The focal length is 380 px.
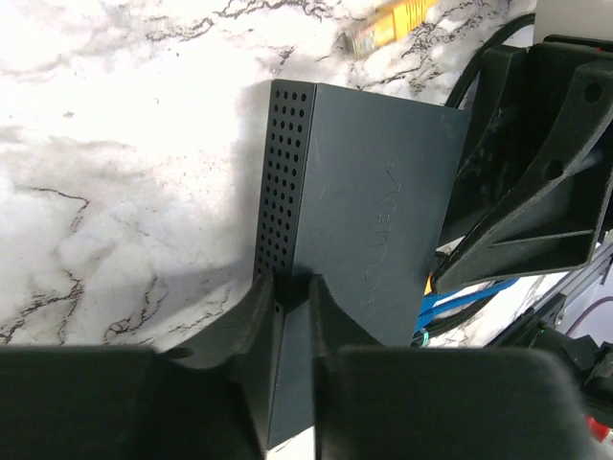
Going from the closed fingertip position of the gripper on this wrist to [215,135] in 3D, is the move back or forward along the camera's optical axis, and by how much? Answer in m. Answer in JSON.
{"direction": "back", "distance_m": 0.020}

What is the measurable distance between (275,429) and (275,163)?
0.119m

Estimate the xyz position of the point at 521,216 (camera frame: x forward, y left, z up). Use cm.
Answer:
(18.5, -10.5, 0.9)

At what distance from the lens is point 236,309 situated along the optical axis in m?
0.105

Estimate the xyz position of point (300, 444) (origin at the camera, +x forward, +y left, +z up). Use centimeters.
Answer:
(23.5, 0.6, -13.2)

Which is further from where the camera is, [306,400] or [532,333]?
[532,333]

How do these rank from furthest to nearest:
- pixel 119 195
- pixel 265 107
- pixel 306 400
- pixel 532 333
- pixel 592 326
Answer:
pixel 592 326, pixel 532 333, pixel 306 400, pixel 265 107, pixel 119 195

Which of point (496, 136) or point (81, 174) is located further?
point (496, 136)

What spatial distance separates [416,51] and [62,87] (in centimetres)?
14.8

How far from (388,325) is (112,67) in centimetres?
16.5

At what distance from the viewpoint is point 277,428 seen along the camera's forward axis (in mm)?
171

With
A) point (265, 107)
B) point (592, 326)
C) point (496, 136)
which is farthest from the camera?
point (592, 326)

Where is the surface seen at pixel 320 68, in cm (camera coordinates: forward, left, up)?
(14.7, -0.4, 6.5)

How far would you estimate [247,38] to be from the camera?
0.125 metres

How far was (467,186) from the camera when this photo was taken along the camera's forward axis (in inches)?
8.35

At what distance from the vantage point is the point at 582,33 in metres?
0.172

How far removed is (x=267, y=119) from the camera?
0.139 meters

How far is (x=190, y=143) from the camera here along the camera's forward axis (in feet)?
0.409

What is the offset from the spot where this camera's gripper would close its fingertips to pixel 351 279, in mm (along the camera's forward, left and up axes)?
(14, -25, 0)

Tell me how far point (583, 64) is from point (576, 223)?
75mm

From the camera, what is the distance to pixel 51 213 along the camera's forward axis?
10.7 cm

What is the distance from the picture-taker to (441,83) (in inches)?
7.77

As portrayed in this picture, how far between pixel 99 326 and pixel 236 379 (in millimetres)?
86

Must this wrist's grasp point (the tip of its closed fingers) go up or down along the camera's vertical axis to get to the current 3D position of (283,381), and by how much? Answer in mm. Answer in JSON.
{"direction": "down", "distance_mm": 43}

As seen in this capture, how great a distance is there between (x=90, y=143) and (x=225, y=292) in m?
0.075

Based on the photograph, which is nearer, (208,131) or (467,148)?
(208,131)

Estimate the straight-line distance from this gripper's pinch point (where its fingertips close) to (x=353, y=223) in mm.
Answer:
34
